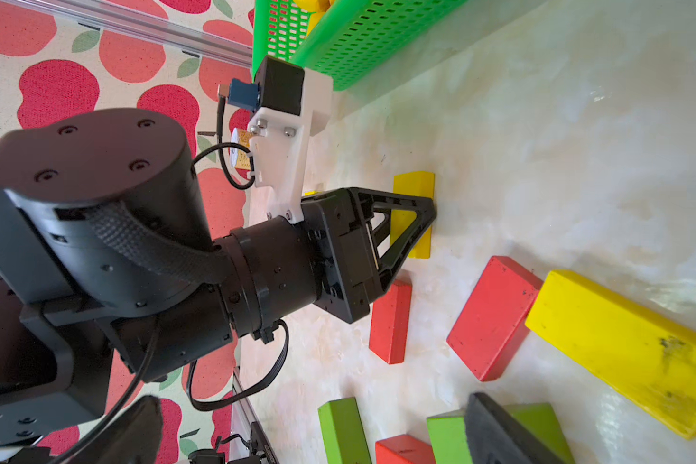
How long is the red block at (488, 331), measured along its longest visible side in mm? Best guess, 63 millimetres.
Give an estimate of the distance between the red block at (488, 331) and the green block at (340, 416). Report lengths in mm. I'd say 178 millimetres.
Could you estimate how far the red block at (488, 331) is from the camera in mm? Looks like 177 millimetres.
